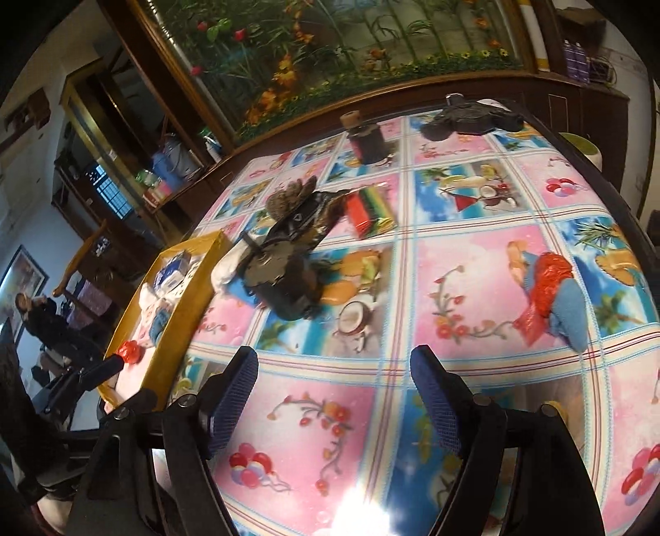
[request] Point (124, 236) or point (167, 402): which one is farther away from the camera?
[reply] point (124, 236)
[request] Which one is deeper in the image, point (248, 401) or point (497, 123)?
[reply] point (497, 123)
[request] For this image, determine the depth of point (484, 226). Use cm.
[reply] 21.7
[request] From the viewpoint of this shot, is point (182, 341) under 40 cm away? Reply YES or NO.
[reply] YES
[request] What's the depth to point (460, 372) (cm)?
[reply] 15.1
